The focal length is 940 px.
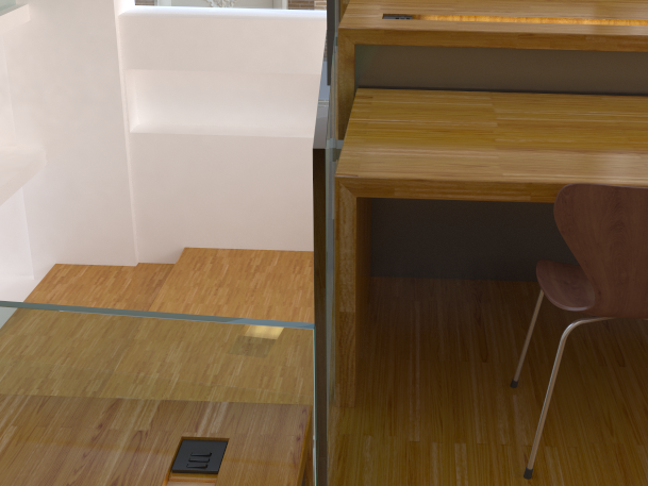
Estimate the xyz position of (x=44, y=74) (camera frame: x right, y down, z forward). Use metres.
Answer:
(-3.82, -2.31, 13.11)

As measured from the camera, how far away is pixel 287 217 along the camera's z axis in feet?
45.1

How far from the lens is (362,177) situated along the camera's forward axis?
2.09m

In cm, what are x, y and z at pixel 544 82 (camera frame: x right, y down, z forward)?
(65, -48, 274)

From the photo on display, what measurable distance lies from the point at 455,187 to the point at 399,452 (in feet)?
2.03

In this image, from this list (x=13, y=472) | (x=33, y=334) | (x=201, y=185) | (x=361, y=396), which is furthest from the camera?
(x=201, y=185)

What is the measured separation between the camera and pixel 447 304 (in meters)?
2.82

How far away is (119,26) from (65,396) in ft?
37.9

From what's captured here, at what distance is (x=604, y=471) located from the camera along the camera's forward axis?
6.86 feet

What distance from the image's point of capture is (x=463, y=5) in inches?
120

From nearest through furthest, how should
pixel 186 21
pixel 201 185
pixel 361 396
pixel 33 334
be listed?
pixel 33 334, pixel 361 396, pixel 186 21, pixel 201 185

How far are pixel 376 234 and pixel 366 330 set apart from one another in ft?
1.22

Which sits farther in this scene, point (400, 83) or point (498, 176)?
point (400, 83)

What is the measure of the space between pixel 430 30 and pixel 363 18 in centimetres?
25

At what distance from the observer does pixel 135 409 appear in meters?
1.94

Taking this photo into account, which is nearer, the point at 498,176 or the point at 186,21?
the point at 498,176

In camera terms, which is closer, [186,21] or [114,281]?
[186,21]

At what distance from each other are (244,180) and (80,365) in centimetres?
1164

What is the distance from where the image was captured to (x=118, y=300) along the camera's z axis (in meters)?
13.2

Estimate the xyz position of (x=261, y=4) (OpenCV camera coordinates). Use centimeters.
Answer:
(-85, -324, 1276)

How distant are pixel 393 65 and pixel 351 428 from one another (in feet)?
3.58

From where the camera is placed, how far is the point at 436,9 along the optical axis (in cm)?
300

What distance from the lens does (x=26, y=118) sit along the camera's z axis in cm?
1339
